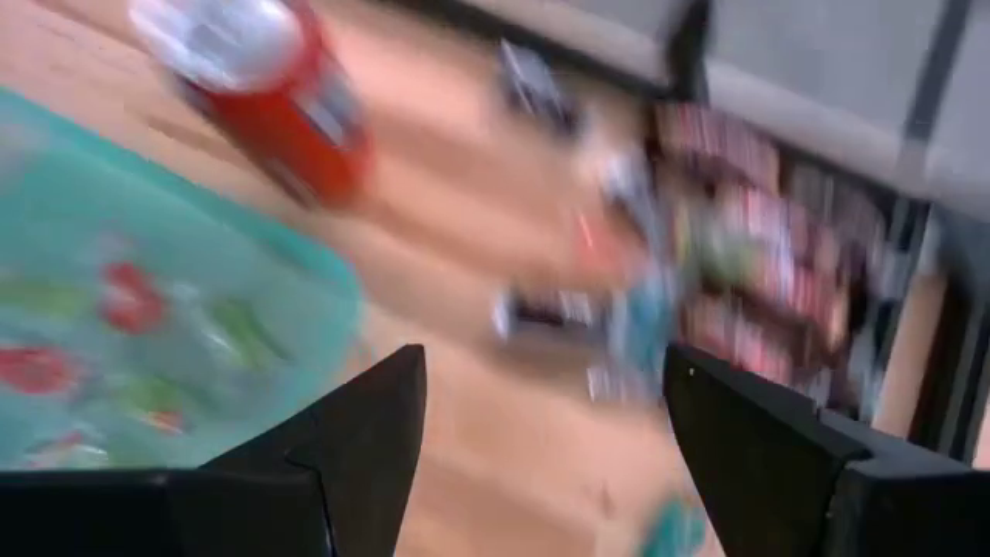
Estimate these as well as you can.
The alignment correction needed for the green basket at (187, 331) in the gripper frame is 19.3cm left and 7.4cm down.
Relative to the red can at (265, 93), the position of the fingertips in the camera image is lower.
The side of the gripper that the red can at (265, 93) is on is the left.
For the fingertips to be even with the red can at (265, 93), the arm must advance 11.0cm.
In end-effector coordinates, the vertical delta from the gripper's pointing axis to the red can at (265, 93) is 5.5cm up.
